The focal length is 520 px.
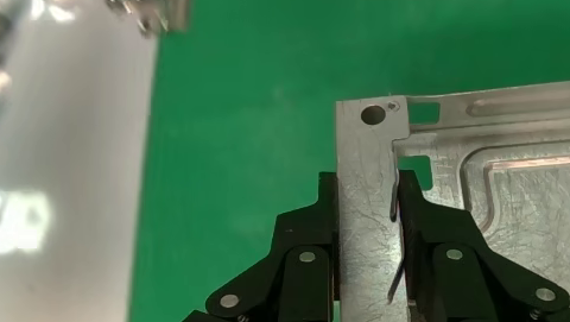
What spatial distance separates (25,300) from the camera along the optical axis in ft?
1.32

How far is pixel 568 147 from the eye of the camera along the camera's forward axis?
0.17 m

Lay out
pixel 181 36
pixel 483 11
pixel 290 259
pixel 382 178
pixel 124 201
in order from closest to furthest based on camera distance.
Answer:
pixel 290 259
pixel 382 178
pixel 483 11
pixel 181 36
pixel 124 201

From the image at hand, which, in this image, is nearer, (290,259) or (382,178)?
(290,259)

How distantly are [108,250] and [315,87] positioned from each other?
0.22 m

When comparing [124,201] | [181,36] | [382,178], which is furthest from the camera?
[124,201]

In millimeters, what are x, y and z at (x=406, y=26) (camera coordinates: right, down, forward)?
(57, -62, 237)

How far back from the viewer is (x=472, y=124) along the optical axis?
0.603 ft

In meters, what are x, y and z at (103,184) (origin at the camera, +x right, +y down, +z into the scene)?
(-0.138, 0.019, 0.411)

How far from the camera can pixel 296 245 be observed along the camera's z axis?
126 millimetres

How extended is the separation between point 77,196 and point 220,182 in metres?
0.22

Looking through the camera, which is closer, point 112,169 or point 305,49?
point 305,49

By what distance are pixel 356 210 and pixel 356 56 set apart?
0.11m

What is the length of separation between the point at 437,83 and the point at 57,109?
36.4 cm

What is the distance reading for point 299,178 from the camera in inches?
9.03

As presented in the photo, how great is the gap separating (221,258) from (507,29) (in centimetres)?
15.9

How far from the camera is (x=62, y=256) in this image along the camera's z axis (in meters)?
0.40

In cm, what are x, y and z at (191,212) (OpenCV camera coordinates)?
(-4.3, 2.4, 24.7)

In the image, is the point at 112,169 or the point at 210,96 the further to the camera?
the point at 112,169

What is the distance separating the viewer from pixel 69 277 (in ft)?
1.28

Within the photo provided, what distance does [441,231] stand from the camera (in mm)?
124

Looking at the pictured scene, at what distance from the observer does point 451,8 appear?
231 millimetres

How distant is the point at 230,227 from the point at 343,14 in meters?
0.12
